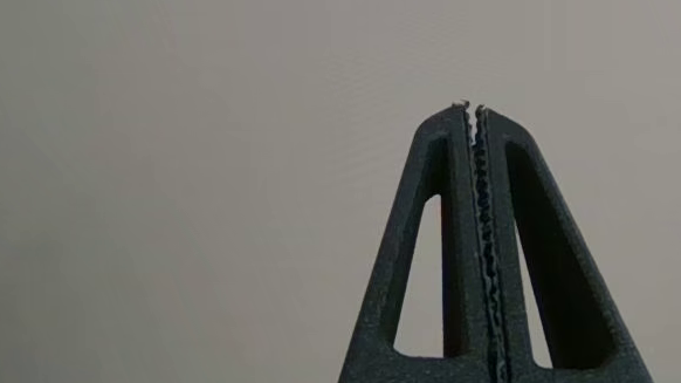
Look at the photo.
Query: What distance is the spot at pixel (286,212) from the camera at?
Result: Approx. 55.8 cm
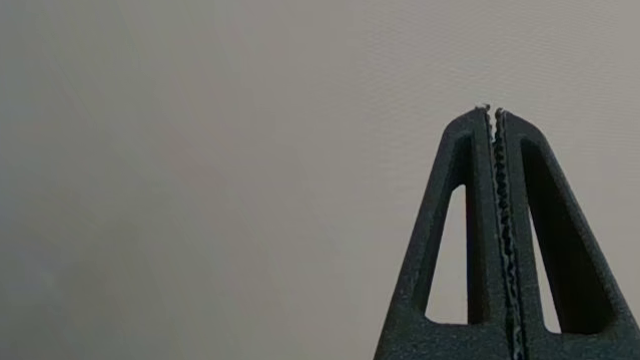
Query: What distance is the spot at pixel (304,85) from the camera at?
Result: Approx. 49.5 cm
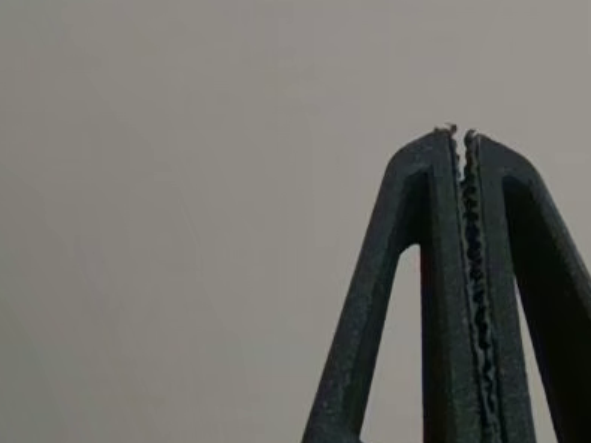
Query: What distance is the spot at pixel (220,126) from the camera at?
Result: Approx. 50.1 cm
